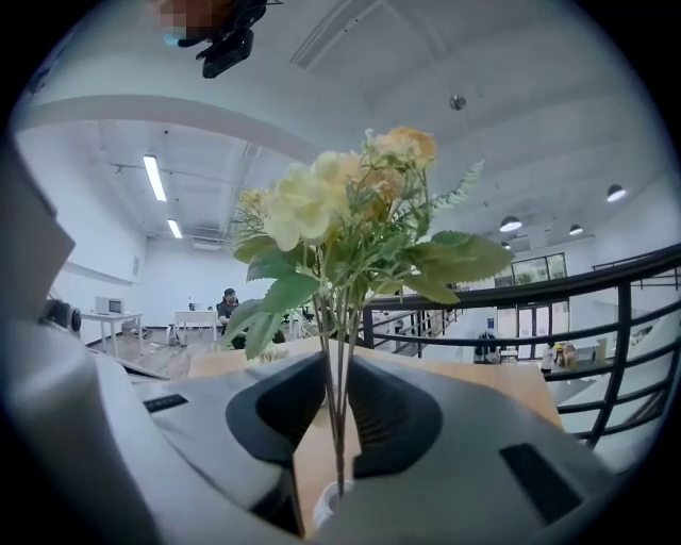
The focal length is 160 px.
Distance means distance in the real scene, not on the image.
distance from the spot at pixel (263, 184) to the spot at pixel (200, 360) is roughly 3.30 m
The depth of the spot at pixel (441, 192) is 3.41 m.
The camera depth at the spot at pixel (263, 184) is 2.85 m.
The spot at pixel (237, 184) appears at a camera distance of 2.70 m.
From where the picture was taken, the spot at pixel (200, 360) is about 0.53 m away.
When the spot at pixel (446, 163) and the spot at pixel (363, 126) are compared by distance to the camera, the closer is the spot at pixel (363, 126).
By my estimate, the spot at pixel (455, 143) is 2.06 m from the camera.
